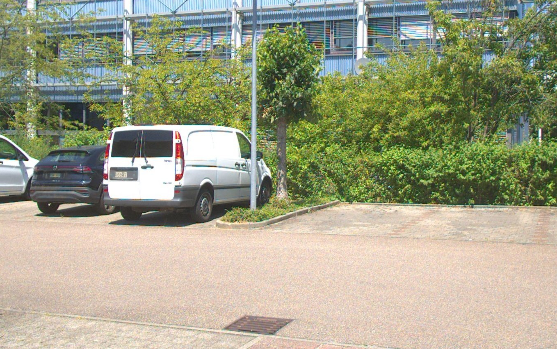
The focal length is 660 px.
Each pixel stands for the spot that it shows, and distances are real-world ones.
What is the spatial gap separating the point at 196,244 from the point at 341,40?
21.0 metres

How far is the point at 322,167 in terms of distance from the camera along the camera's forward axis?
1724cm

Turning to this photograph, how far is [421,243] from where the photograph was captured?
10150 mm

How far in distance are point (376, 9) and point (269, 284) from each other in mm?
22333

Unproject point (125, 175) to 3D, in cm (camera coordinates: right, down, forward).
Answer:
(-299, 2, 1307)

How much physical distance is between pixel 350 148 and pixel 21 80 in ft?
62.9

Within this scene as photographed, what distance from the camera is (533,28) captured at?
59.3ft

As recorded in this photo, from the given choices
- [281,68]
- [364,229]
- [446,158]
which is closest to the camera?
[364,229]

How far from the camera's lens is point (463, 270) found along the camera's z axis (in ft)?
27.1

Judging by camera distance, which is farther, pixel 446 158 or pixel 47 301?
pixel 446 158

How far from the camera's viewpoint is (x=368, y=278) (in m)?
7.86

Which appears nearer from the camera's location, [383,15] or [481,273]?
[481,273]

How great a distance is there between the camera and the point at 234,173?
14.5 m

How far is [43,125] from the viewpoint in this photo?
29.8 m

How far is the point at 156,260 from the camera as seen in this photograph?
932 centimetres

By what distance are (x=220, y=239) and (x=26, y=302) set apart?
425 cm

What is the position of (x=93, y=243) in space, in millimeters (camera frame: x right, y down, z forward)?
(-3033, 1074, 11024)

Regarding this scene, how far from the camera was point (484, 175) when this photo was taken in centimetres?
1545

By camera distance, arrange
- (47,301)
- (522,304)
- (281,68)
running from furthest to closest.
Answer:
(281,68), (47,301), (522,304)

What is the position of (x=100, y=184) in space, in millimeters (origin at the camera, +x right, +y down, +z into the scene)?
(-3882, 204, 14624)

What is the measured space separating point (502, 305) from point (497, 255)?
2.76 m

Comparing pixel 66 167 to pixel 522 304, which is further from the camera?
pixel 66 167

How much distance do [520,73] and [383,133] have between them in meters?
3.75
